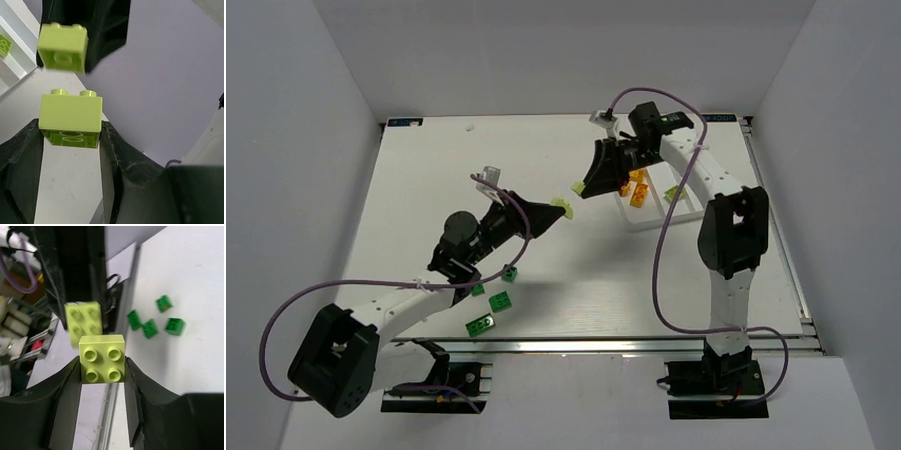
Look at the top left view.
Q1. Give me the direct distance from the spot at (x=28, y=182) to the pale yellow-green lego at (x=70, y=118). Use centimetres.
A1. 3.9 centimetres

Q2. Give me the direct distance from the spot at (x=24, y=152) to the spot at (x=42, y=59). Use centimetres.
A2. 9.9 centimetres

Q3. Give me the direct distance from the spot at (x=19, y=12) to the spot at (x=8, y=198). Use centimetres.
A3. 69.2 centimetres

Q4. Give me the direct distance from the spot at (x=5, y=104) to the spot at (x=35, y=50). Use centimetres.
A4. 20.4 centimetres

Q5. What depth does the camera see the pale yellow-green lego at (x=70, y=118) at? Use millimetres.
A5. 128 millimetres

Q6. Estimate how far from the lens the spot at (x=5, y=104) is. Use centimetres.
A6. 45.1 centimetres

